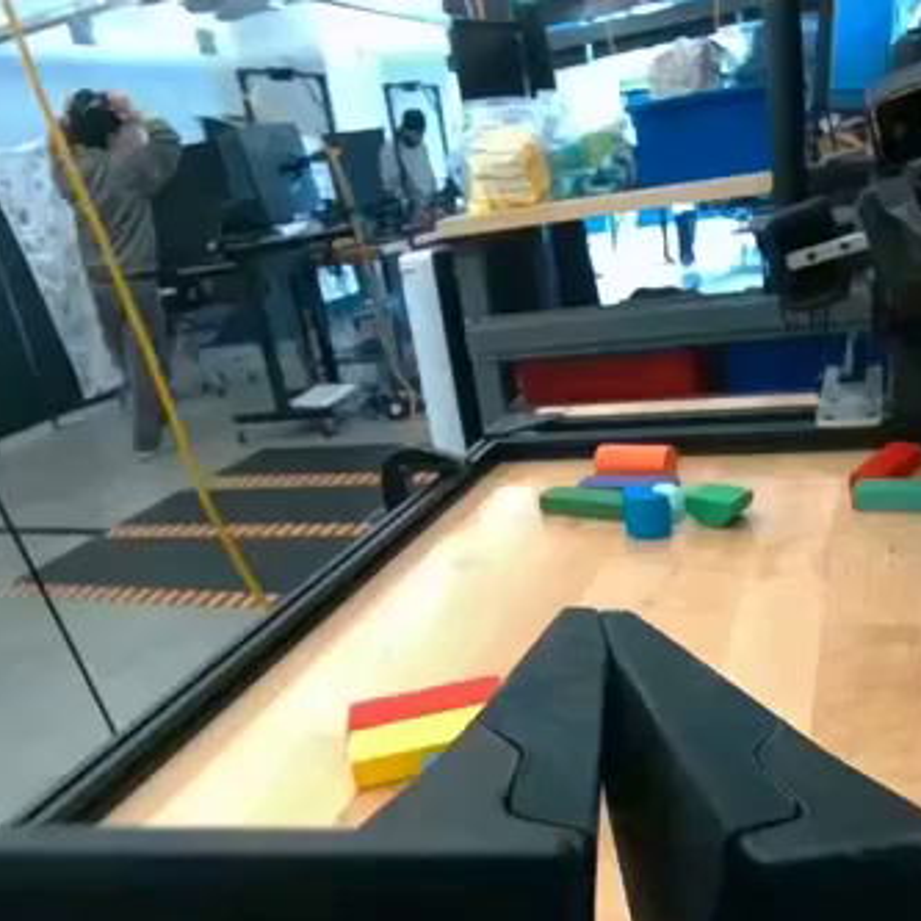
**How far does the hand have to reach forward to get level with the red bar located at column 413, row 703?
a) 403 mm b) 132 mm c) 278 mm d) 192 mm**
c

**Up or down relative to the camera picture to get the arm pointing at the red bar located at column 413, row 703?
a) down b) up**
a

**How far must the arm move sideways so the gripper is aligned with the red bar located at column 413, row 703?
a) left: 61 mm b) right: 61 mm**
a

